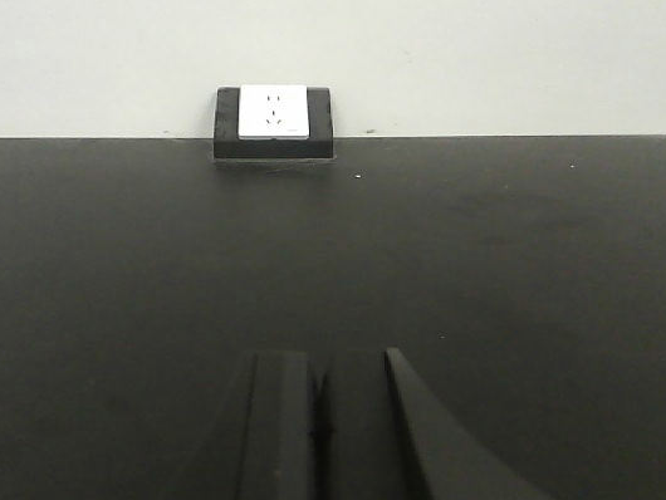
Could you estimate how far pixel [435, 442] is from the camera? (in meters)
0.087 m

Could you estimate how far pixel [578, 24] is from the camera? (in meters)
0.793 m

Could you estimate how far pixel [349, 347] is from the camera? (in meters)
0.413 m

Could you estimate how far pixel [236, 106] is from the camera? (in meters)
0.770 m

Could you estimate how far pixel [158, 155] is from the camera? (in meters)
0.753 m

